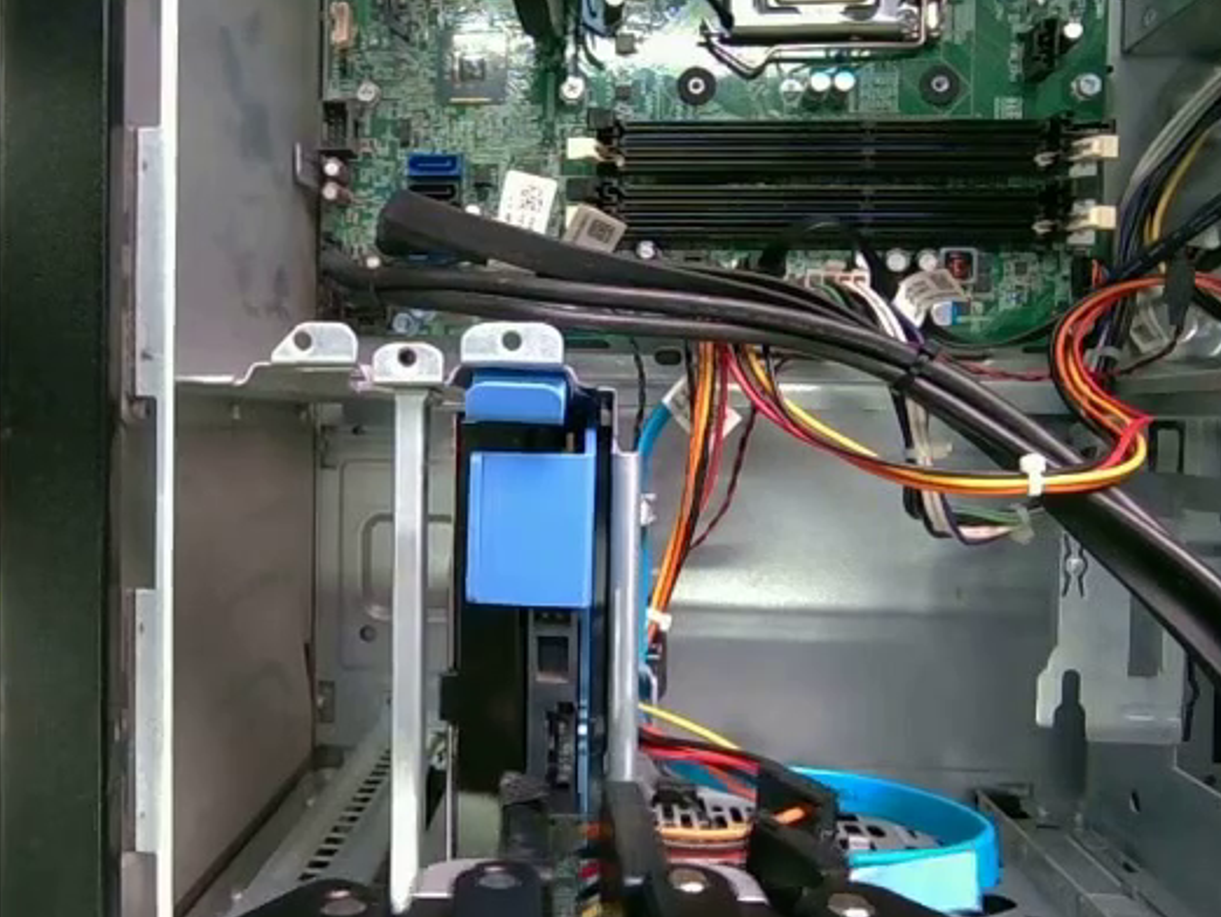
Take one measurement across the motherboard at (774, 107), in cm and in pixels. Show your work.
True size ≈ 24.6 cm
Edges: (323, 107), (1107, 107)
Size in pixels = 1107 - 323 = 784 px
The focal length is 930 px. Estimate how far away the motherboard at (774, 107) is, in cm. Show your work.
Distance from the camera = focal length * true size / size in pixels = 930 * 24.6 / 784 = 29.2 cm
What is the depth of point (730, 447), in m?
0.313
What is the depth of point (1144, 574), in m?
0.201
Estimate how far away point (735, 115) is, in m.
0.292
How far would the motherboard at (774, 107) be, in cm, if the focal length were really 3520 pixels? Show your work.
Distance from the camera = focal length * true size / size in pixels = 3520 * 24.6 / 784 = 110.4 cm
